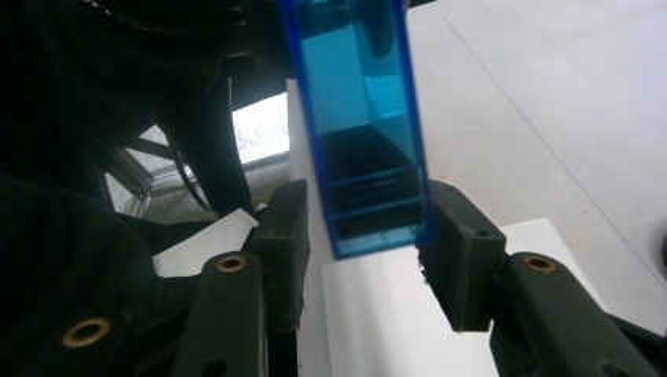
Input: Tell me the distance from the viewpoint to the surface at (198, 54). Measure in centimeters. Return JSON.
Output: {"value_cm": 27.0}
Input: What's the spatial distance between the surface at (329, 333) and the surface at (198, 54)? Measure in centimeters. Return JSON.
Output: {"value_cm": 23.0}
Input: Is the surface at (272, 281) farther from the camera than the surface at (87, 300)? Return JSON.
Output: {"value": false}
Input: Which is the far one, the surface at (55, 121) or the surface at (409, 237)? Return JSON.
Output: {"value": "surface at (55, 121)"}
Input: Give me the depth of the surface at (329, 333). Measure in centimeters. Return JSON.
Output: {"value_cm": 20.3}
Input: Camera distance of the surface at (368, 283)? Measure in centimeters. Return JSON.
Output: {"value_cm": 21.7}
